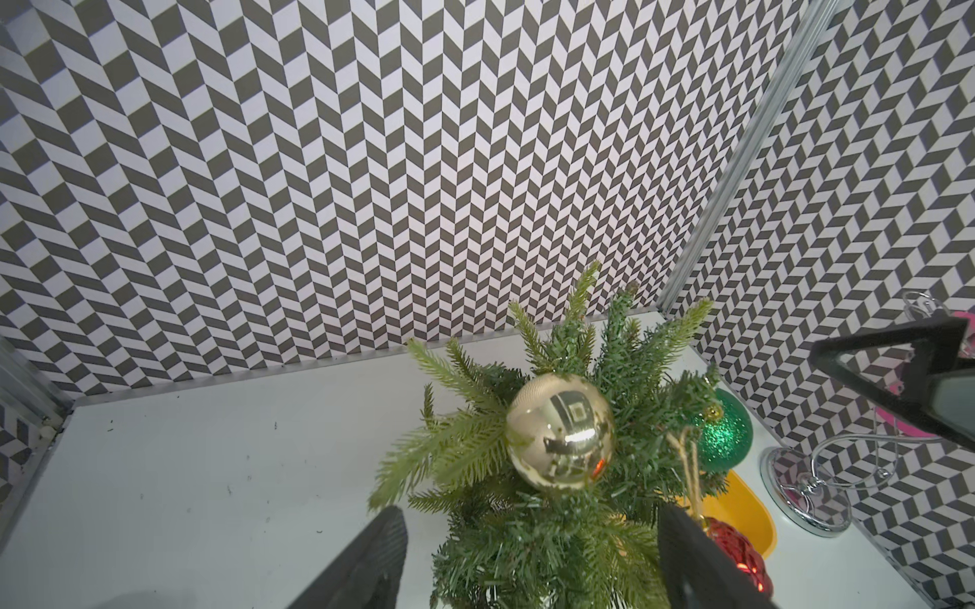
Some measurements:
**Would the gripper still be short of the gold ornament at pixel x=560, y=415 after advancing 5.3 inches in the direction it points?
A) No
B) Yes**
A)

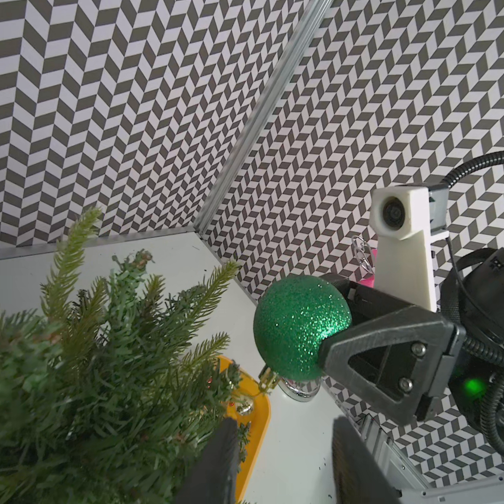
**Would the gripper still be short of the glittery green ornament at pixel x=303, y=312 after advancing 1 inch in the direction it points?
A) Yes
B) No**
A)

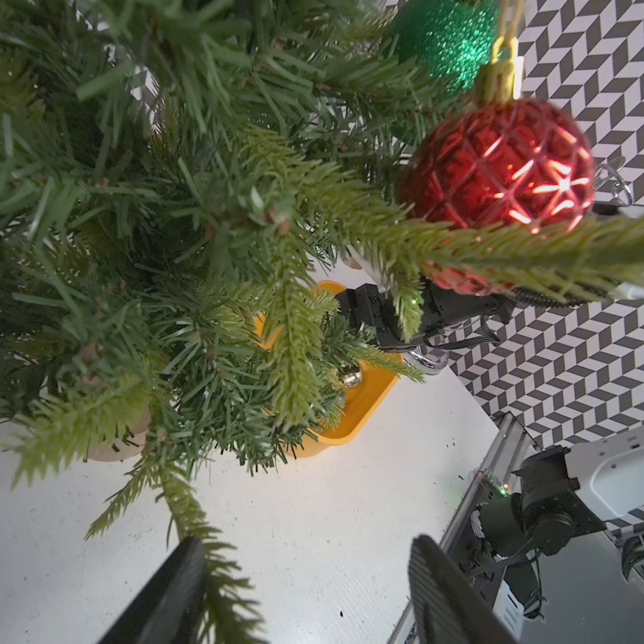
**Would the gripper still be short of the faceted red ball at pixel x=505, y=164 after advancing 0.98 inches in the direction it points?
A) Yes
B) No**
A)

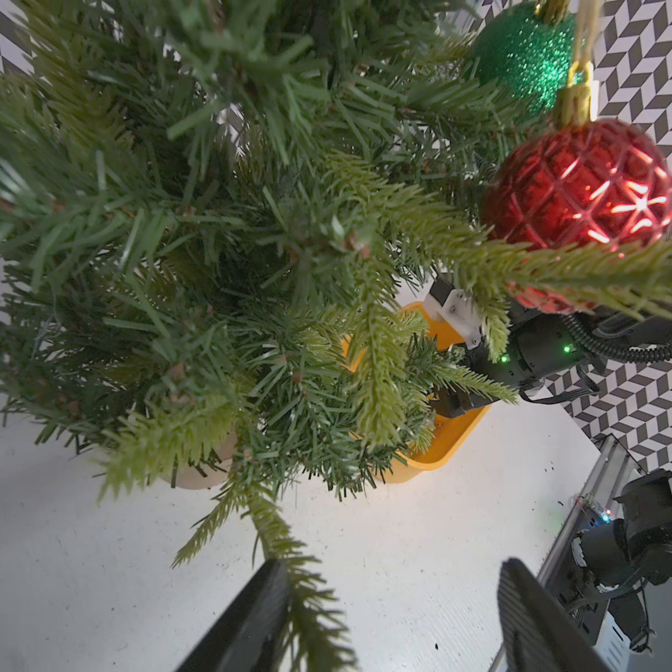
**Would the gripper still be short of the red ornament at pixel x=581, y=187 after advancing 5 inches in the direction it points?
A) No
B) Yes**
A)

